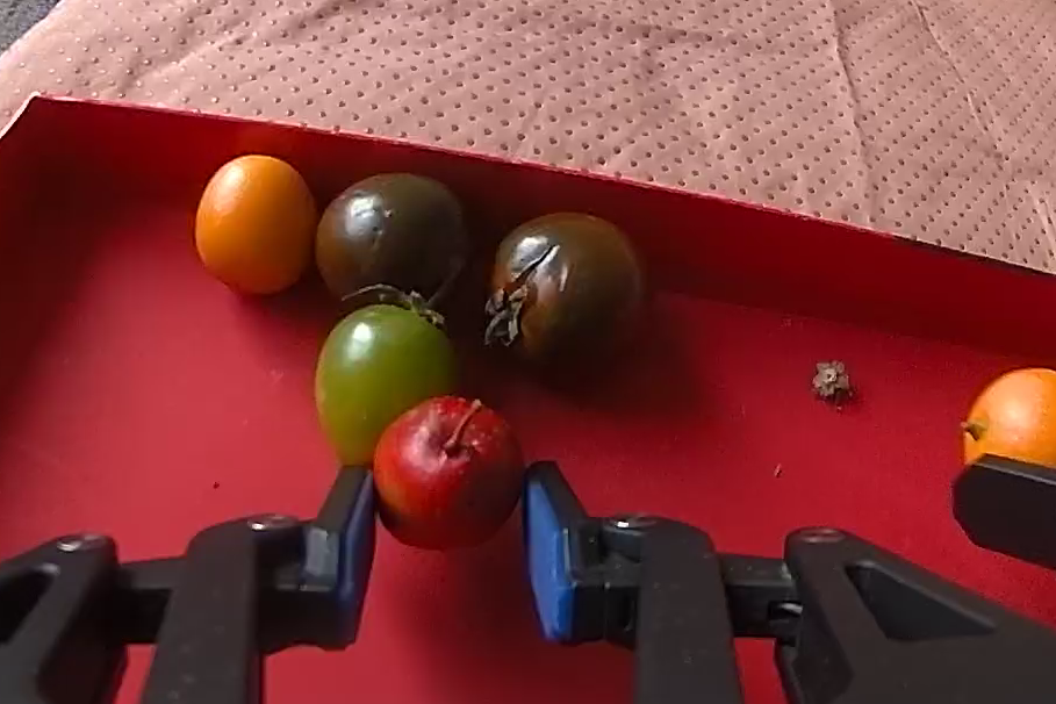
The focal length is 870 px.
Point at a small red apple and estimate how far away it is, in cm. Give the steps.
Location: (451, 469)
Opposite edges: (434, 398), (463, 546)
Size in the image = sqrt((463 - 434)^2 + (546 - 398)^2) = 151 px
True size ≈ 2.6 cm
Depth = focal length * true size / size in the image = 870 * 2.6 / 151 = 15.0 cm
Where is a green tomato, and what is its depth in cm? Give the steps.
Location: (386, 359)
Opposite edges: (321, 420), (434, 323)
Size in the image = sqrt((434 - 321)^2 + (420 - 323)^2) = 149 px
True size ≈ 3.1 cm
Depth = focal length * true size / size in the image = 870 * 3.1 / 149 = 18.1 cm
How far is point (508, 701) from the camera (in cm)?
15.9
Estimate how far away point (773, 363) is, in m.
0.214
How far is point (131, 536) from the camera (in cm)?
17.3
